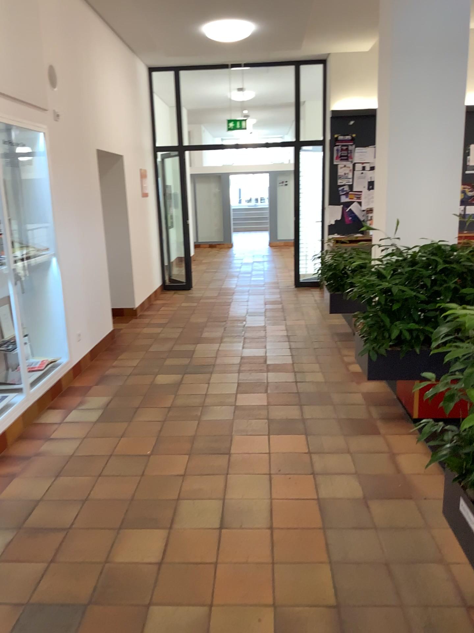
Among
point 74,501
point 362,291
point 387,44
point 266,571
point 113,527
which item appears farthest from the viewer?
point 387,44

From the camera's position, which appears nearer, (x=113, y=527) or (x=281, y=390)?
(x=113, y=527)

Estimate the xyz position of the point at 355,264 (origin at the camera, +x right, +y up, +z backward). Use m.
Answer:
(0.90, 0.34, -3.97)

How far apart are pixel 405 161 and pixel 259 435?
8.09ft

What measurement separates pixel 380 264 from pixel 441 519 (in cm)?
172

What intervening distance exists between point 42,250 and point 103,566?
283 centimetres

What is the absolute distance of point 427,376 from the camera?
256 centimetres

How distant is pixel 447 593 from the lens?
2127 mm

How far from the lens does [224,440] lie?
3.49 meters

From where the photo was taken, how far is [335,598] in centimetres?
212

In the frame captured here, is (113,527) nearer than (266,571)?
No

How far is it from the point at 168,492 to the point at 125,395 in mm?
1520

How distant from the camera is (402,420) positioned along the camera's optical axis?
366 centimetres

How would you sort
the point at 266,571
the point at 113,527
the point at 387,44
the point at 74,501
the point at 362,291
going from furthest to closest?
the point at 387,44 → the point at 362,291 → the point at 74,501 → the point at 113,527 → the point at 266,571

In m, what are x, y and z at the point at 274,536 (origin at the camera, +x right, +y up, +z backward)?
(0.18, -1.08, -2.51)

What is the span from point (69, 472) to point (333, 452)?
1615mm

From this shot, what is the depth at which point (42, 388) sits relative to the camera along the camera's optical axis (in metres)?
4.14

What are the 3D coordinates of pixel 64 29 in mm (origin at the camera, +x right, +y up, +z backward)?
(-1517, 2467, -4633)

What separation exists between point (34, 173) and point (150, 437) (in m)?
2.39

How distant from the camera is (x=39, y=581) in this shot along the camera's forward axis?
2.26 m

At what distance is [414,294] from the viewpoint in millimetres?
3438

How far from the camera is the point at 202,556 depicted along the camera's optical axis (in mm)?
2391

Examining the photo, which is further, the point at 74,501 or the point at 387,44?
the point at 387,44
